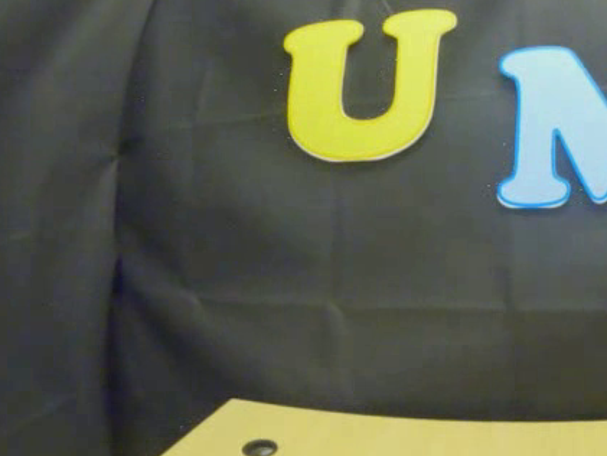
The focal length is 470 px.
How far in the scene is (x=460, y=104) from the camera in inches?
26.24

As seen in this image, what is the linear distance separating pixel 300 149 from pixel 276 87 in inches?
5.69

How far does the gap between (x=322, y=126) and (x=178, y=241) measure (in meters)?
0.397

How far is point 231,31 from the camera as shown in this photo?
864 mm

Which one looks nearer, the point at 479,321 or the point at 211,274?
the point at 479,321

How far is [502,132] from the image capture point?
2.091 ft

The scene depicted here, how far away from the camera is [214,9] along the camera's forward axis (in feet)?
2.903

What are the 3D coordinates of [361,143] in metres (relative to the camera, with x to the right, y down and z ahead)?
(0.087, -0.155, 0.751)

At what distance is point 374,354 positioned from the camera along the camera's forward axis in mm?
759

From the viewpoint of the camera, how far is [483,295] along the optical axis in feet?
2.183

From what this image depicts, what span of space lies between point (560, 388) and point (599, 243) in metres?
0.281

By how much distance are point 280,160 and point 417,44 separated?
12.43 inches

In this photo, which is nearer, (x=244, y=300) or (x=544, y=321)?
(x=544, y=321)

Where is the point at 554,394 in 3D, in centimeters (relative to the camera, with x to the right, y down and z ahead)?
(38.3, 30.9, 61.2)

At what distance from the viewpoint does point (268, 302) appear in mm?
850

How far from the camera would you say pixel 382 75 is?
72.9cm

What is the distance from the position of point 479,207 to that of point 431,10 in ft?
1.269

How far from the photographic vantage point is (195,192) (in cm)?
91.5

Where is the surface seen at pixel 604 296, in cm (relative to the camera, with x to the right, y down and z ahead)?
(44.3, 11.5, 57.0)

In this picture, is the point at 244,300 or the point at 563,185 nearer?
the point at 563,185

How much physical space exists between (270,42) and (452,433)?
2.710 ft
